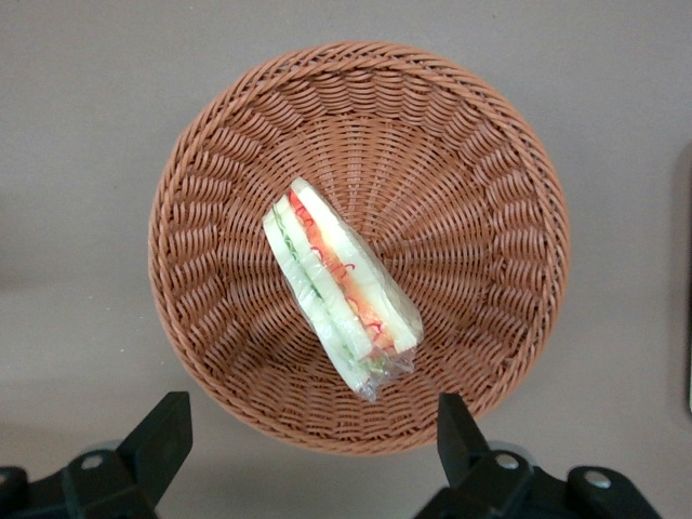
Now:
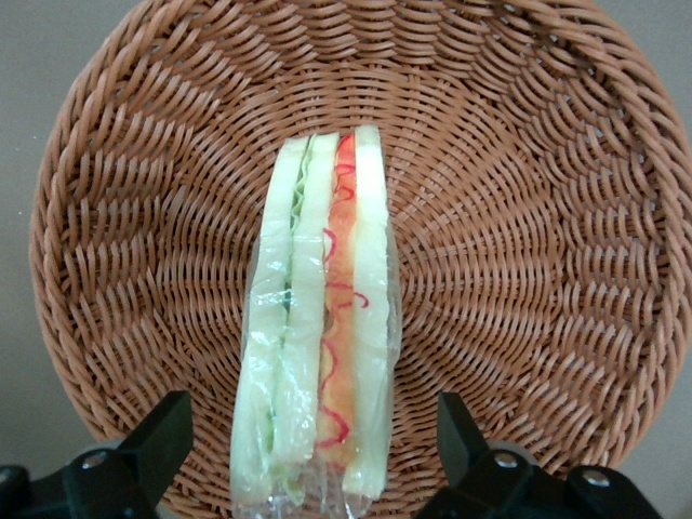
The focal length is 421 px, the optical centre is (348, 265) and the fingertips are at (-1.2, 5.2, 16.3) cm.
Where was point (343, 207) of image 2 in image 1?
[311, 230]
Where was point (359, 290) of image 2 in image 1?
[346, 263]
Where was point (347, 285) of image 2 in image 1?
[339, 265]
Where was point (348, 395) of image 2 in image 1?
[371, 311]
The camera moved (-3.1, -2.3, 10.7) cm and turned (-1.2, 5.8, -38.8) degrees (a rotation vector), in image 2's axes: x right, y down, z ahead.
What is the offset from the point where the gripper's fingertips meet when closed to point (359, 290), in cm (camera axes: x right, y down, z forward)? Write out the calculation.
In image 1: (346, 263)
Lens distortion: small
Corrected for the turn = (346, 263) rotated by (1.2, -5.8, 38.8) degrees = (311, 240)
Disparity in y = 240 − 290 = -50 px
Pixels from centre = 240 − 265 = -25 px
Depth = (focal length × move down − pixels from centre × move ahead) / disparity = (421 × (-2.3) − (-25) × 10.7) / (-50) = (-968.3 − (-267.5)) / (-50) = -700.8 / (-50) = 14.0 cm
Right of the camera = (x − centre x) × depth / focal length = (359 − 348) × 14.0 / 421 = 0.4 cm
Down from the camera = (y − centre y) × depth / focal length = (290 − 265) × 14.0 / 421 = 0.8 cm
From the fingertips = (right, down, depth) − fingertips = (0.4, 0.8, 14.0) − (-1.2, 5.2, 16.3) = (1.6, -4.4, -2.3) cm
Would closing now pinch that exact spot? no
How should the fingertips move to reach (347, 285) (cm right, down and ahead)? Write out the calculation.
In image 1: (339, 265)
Lens distortion: small
Corrected for the turn = (339, 265) rotated by (1.2, -5.8, 38.8) degrees = (304, 237)
Disparity in y = 237 − 285 = -48 px
Pixels from centre = 237 − 265 = -28 px
Depth = (focal length × move down − pixels from centre × move ahead) / disparity = (421 × (-2.3) − (-28) × 10.7) / (-48) = (-968.3 − (-299.6)) / (-48) = -668.7 / (-48) = 13.9 cm
Right of the camera = (x − centre x) × depth / focal length = (347 − 348) × 13.9 / 421 = 0.0 cm
Down from the camera = (y − centre y) × depth / focal length = (285 − 265) × 13.9 / 421 = 0.7 cm
From the fingertips = (right, down, depth) − fingertips = (0.0, 0.7, 13.9) − (-1.2, 5.2, 16.3) = (1.2, -4.5, -2.4) cm
Would closing now pinch that exact spot? no
